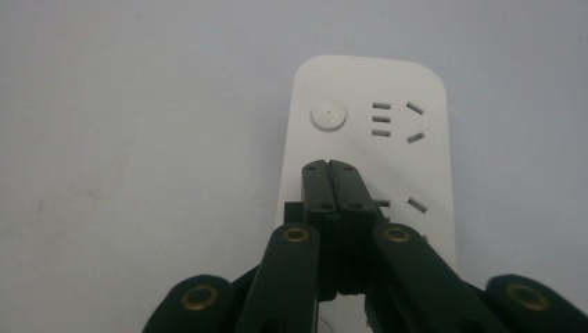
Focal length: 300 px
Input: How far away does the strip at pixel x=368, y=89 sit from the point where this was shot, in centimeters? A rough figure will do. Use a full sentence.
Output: The camera's distance to the strip at pixel x=368, y=89 comes out to 13cm.
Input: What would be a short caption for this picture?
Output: Robot gripper over a white power strip
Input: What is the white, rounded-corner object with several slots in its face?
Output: A power strip
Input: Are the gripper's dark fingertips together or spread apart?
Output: The fingertips are together.
